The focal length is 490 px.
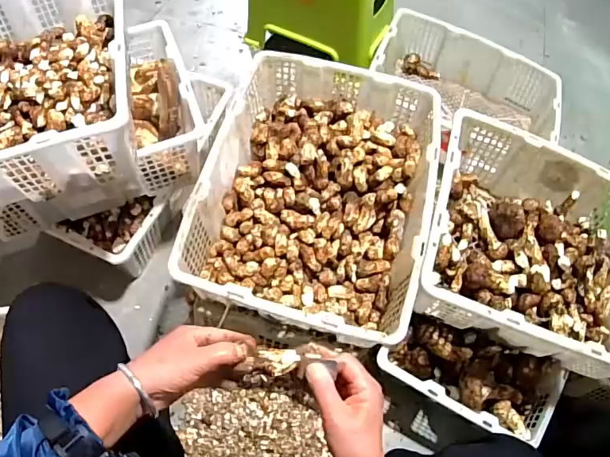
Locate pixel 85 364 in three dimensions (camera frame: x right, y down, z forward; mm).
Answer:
(-277, 178, 564)

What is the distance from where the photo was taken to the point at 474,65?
131.1 centimetres

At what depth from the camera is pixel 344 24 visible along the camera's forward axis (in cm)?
117.2

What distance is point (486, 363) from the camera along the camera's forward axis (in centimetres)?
83.5

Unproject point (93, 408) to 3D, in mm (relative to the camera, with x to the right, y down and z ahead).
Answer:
(-184, 164, 386)

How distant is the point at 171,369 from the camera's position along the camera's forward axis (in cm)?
42.0

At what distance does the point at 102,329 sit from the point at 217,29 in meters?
1.157

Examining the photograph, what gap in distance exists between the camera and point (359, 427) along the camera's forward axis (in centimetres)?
43.7

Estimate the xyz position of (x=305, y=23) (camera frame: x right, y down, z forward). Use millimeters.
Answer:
(26, -556, 1253)

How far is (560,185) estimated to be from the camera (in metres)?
0.912

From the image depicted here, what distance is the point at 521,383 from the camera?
2.623ft

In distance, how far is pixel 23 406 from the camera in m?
0.516

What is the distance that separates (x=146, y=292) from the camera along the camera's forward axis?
1003mm
